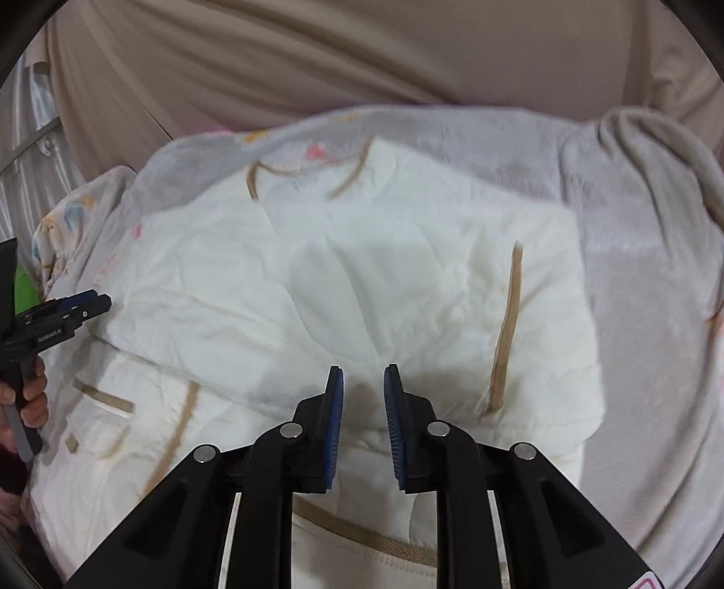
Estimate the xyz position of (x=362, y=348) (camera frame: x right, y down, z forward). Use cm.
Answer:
(0.0, 2.8, 14.5)

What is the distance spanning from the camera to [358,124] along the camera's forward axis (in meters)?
0.352

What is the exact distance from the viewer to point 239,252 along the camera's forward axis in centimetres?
21.4

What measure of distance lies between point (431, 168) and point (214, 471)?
26.7cm

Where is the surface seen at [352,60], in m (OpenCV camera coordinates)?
(-0.015, -0.361, 0.323)

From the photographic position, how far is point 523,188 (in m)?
0.244

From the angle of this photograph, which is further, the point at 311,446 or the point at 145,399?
the point at 145,399

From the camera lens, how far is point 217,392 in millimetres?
149

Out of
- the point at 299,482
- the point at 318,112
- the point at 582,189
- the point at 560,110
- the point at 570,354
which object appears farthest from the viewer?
the point at 318,112

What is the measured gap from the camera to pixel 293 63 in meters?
0.331

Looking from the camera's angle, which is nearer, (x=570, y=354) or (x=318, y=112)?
(x=570, y=354)

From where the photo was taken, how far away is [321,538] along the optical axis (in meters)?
0.095

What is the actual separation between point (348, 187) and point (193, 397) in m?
0.220

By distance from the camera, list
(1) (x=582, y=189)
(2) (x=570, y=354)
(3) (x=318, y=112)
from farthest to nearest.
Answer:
(3) (x=318, y=112), (1) (x=582, y=189), (2) (x=570, y=354)

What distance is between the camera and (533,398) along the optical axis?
0.108 metres

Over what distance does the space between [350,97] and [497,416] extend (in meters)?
0.480

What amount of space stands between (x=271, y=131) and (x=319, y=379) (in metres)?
0.484

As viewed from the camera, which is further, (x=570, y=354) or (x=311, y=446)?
(x=570, y=354)

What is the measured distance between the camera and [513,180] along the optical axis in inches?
9.94

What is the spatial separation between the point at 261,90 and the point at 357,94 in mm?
174

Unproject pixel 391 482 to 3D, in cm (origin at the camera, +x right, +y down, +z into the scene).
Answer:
(1.4, 8.9, 11.2)

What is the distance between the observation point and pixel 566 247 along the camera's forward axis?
158 mm

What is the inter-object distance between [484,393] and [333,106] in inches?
19.02
